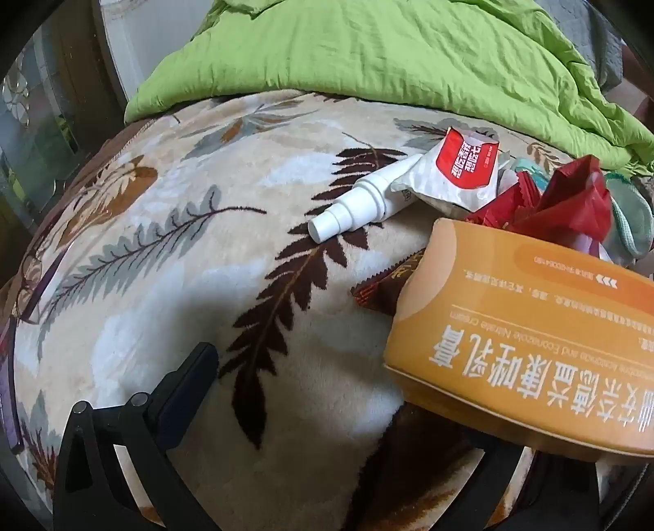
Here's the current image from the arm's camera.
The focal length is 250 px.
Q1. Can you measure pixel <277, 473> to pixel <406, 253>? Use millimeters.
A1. Close to 129 millimeters.

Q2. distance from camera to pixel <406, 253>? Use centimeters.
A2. Close to 14 centimeters.

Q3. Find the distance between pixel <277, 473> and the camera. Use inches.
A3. Depth: 3 inches.

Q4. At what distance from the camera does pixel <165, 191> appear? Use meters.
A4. Its depth is about 0.20 meters.

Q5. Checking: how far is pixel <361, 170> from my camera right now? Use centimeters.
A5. It's roughly 19 centimeters from the lens.

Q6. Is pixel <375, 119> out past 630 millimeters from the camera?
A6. no

